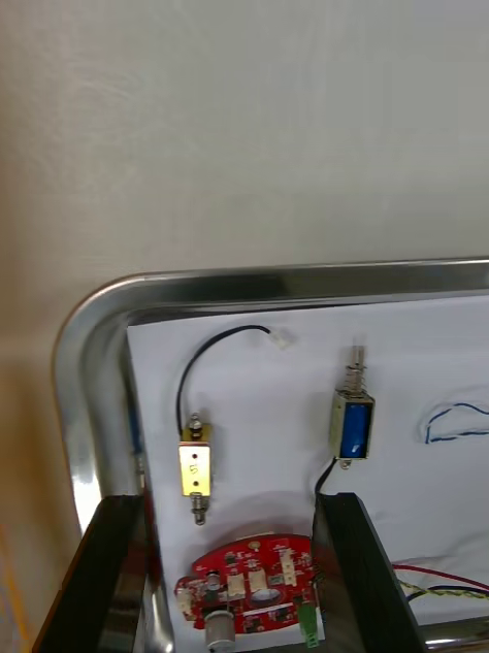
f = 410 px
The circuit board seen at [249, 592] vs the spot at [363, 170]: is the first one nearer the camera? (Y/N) N
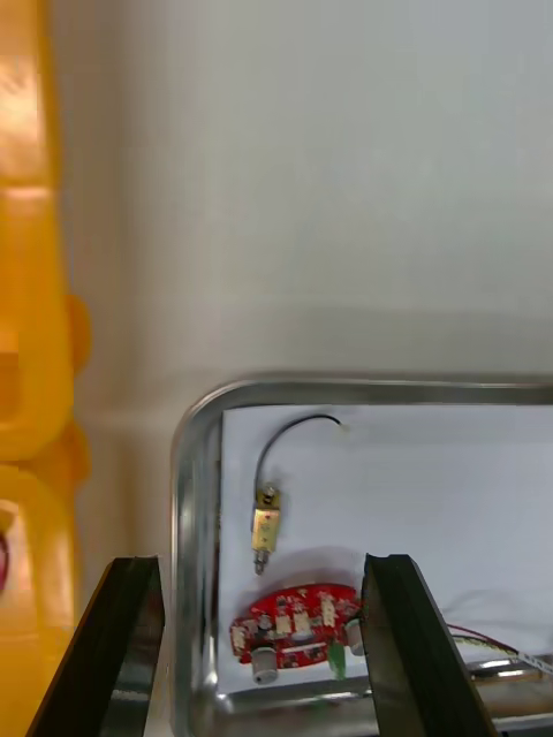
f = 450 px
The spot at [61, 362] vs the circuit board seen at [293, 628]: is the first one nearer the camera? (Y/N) Y
